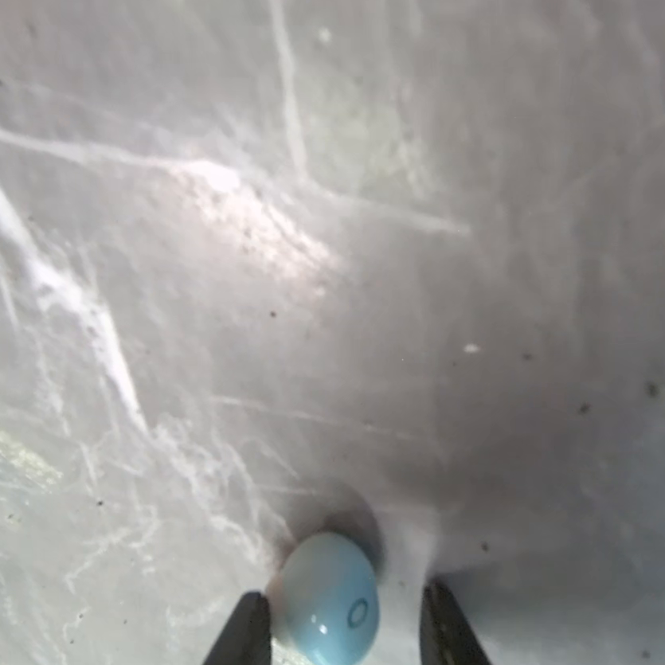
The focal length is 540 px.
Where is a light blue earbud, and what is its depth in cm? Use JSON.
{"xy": [330, 612], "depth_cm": 8.6}
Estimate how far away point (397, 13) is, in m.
0.055
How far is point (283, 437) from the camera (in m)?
0.086
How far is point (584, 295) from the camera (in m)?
0.064
